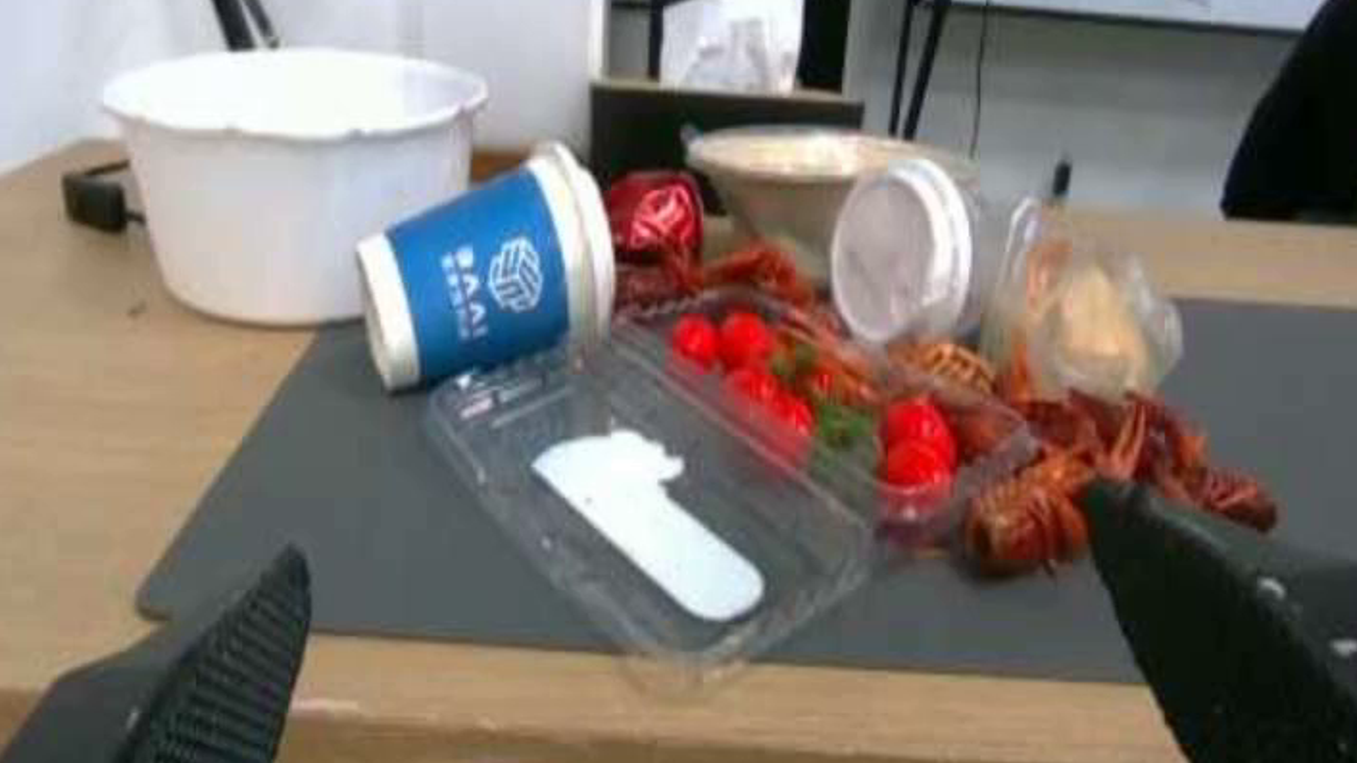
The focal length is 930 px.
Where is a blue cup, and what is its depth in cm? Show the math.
Position in the image: (498, 275)
Endpoints: (363, 297), (608, 231)
Size in the image = √((608 - 363)² + (297 - 231)²) = 254 px
Actual size ≈ 12.0 cm
Depth = focal length · actual size / size in the image = 930 · 12.0 / 254 = 43.9 cm
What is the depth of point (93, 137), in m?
0.853
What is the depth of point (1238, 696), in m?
0.087
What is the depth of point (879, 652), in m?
0.317
